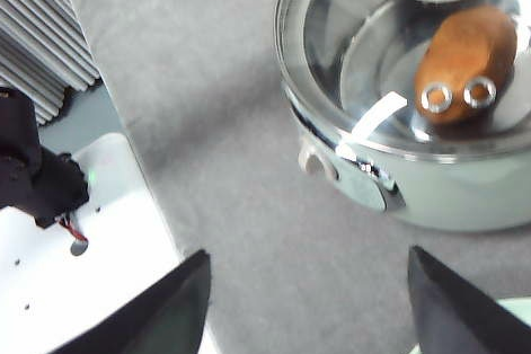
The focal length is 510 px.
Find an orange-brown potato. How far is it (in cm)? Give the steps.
Position in the image: (474, 42)
Opposite edges: (436, 125), (495, 8)
Span in the image = sqrt((495 - 436)^2 + (125 - 8)^2) = 131 px
Real span: about 9.0 cm
Depth = focal length * real span / span in the image = 510 * 9.0 / 131 = 35.0 cm
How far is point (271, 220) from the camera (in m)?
0.440
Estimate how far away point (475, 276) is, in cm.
37.2
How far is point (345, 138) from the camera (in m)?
0.306
